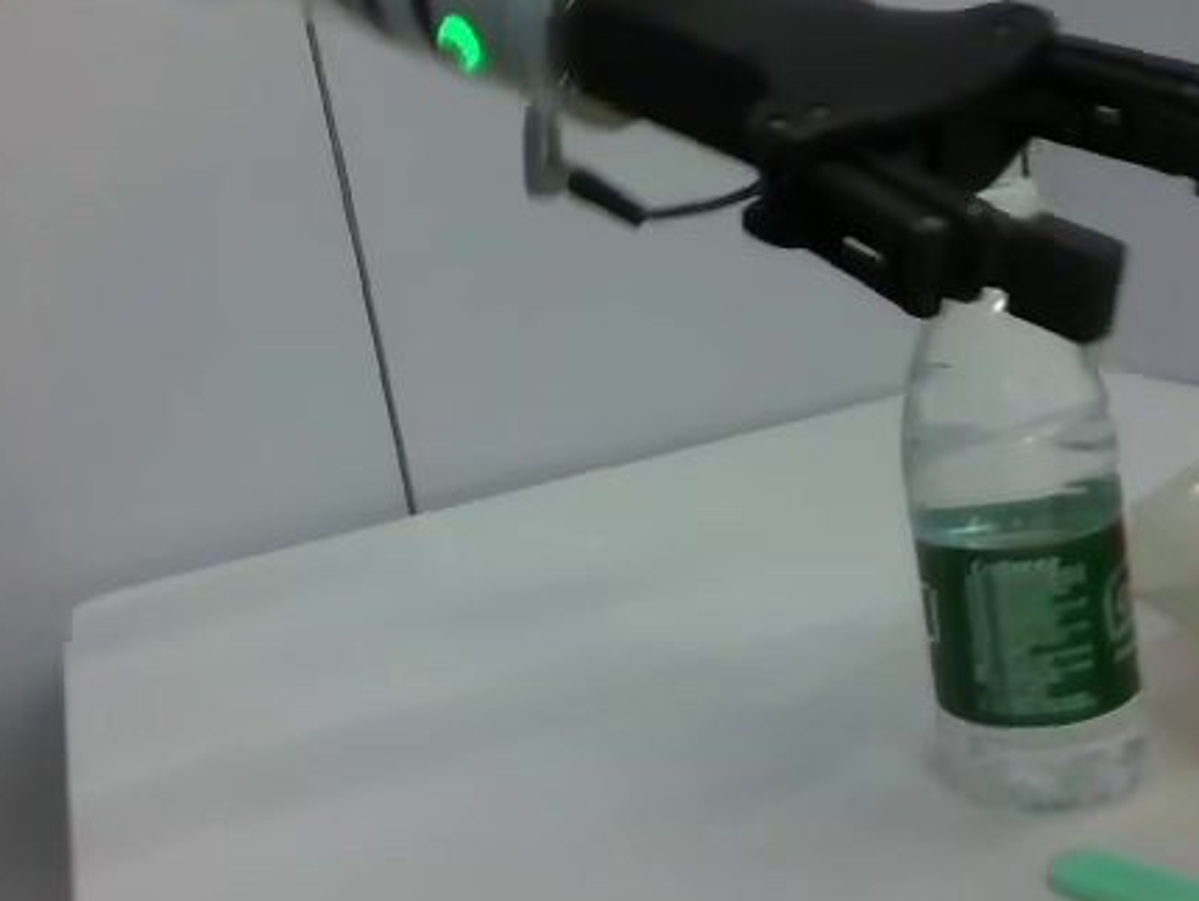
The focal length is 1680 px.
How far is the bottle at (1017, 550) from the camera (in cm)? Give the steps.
Real span ≈ 5.6 cm
Edge pixels: (918, 560), (1123, 541)
Span in the image = √((1123 − 918)² + (560 − 541)²) = 206 px
Depth = focal length × real span / span in the image = 1680 × 5.6 / 206 = 45.7 cm
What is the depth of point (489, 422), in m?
0.948
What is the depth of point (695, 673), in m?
0.636
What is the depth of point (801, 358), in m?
0.998
